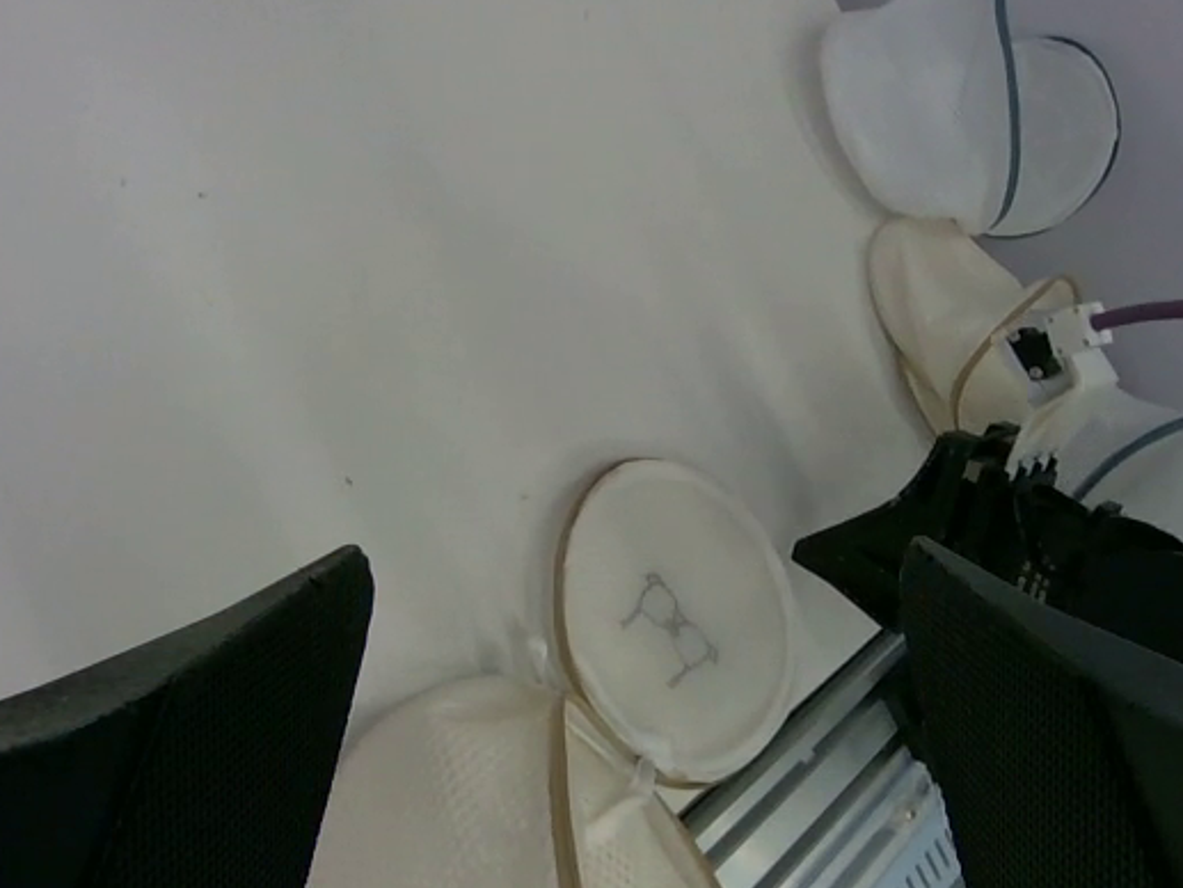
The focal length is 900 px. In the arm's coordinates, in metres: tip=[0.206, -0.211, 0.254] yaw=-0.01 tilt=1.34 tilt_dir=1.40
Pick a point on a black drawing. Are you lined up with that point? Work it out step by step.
Black drawing: at (657, 605)
Where the gripper would land if lowered straight down: (269, 711)
Gap right in the image ≈ 0.179 m
Gap up in the image ≈ 0.065 m
Image right, in the arm's axes = (cos(yaw), sin(yaw)) = (cos(-0.01), sin(-0.01)) = (1.000, -0.010)
Image up, in the arm's axes = (-sin(yaw), cos(yaw)) = (0.010, 1.000)
Move = gap right × image right + gap up × image up = 0.179 × (1.000, -0.010) + 0.065 × (0.010, 1.000) = (0.180, 0.063) m
New position = tip + move = (0.206, -0.211) + (0.180, 0.063) = (0.386, -0.148) m
Length of the move = √(0.180² + 0.063²) = 0.191 m
Lined up (within 0.02 m)? 0.191 ≥ 0.02, so no
